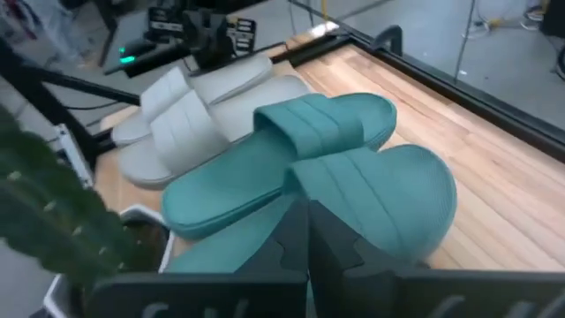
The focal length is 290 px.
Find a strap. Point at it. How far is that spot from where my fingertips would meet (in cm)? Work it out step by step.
Where the fingertips would meet: at (308, 210), depth ≈ 10.9 cm
Strap: at (191, 140), depth ≈ 31.6 cm
Ahead = object depth - fingertip depth = 31.6 - 10.9 = 20.7 cm
Right of the fingertips ≈ -11.0 cm
Down from the fingertips ≈ -4.1 cm
Straight-line distance = √(ahead² + right² + down²) = √(20.7² + (-11.0)² + (-4.1)²) = 23.8 cm
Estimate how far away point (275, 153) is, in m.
0.294
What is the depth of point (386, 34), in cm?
70.0
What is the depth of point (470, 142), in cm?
46.6
